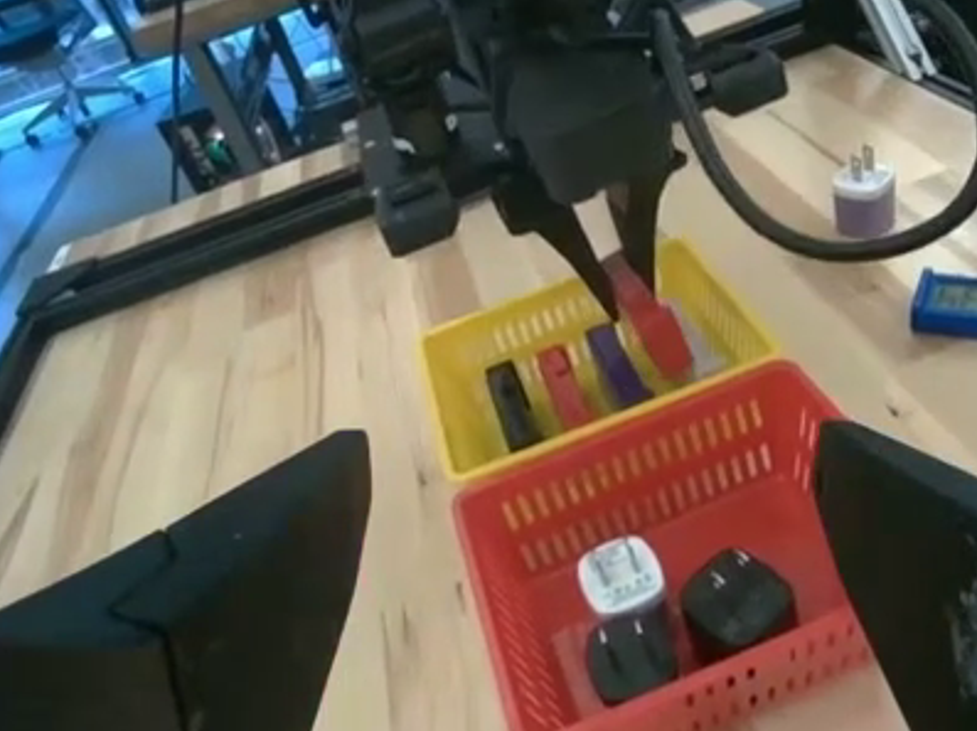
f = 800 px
[request] Which side edge of the frame is the red basket seen at (x=690, y=476) farthest from: left or right?
[reply] left
[request] In the camera image, which side of the black plug adapter seen at (x=739, y=601), right or left, is the one nearer the gripper?
[reply] left
